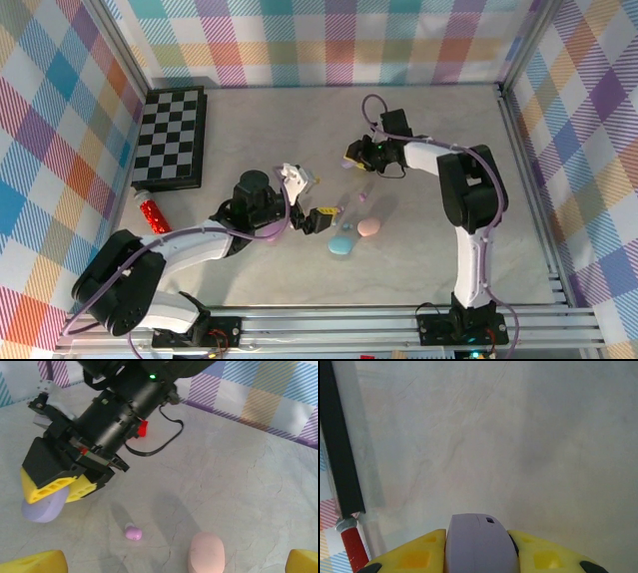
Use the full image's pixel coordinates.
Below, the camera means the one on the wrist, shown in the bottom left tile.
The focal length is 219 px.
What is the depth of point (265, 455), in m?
0.486
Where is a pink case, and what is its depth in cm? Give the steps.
Pixel: (206, 557)
Edge pixels: (187, 557), (225, 557)
Size in pixels = 225 - 187 = 38 px
Actual size ≈ 4.3 cm
Depth = focal length · actual size / size in pixels = 219 · 4.3 / 38 = 24.8 cm
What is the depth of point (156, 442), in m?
0.452
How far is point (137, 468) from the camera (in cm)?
38.1
